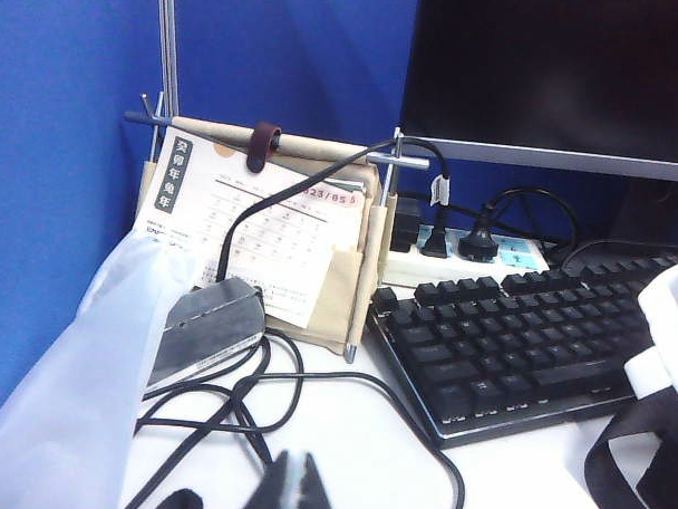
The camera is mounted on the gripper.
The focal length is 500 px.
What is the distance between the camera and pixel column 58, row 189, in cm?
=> Roughly 33.2 cm.
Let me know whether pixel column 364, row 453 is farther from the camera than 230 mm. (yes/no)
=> Yes.
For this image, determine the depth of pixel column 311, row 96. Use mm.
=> Roughly 549 mm.
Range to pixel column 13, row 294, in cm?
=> Roughly 29.2 cm.
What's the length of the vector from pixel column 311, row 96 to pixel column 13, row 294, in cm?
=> Roughly 35.7 cm.
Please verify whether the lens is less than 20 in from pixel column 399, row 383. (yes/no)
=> Yes.
